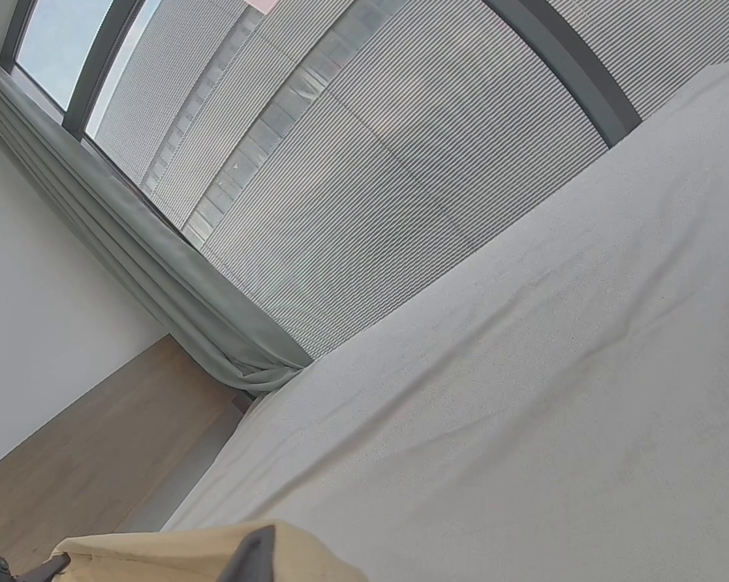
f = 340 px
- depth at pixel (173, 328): 118 cm
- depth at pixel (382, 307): 121 cm
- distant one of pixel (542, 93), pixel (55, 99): pixel (55, 99)
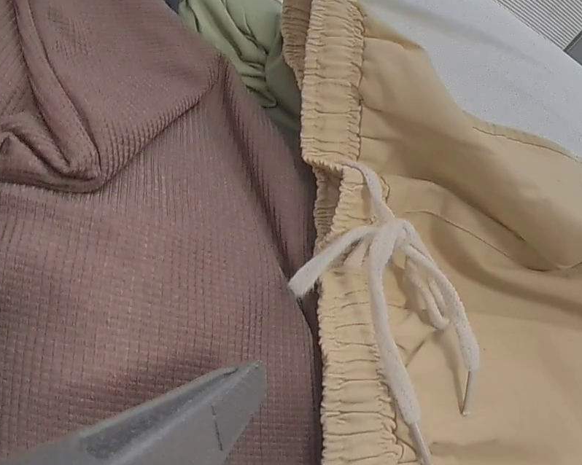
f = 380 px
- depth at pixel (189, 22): 20 cm
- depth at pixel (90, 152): 13 cm
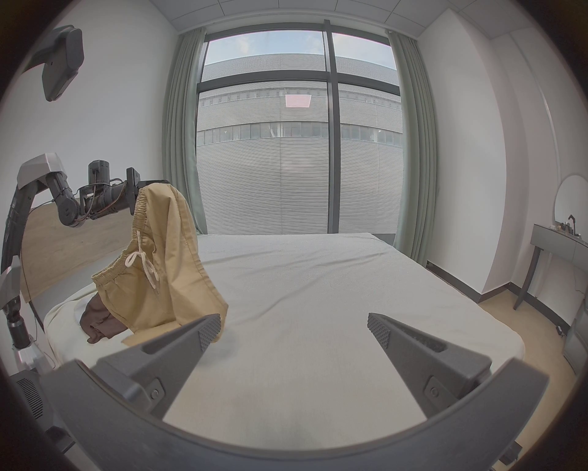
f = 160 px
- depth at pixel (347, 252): 101 cm
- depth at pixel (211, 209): 150 cm
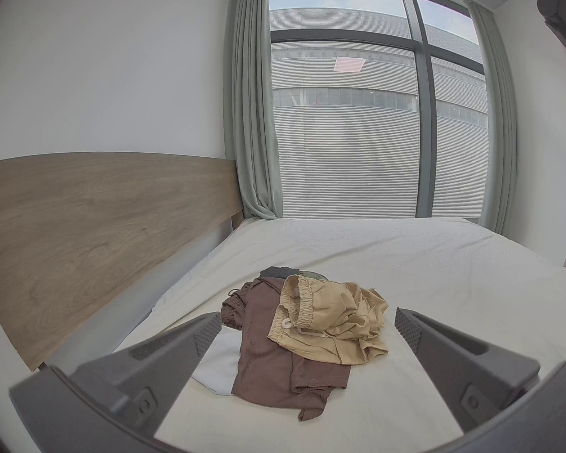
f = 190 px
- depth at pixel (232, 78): 117 cm
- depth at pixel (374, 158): 140 cm
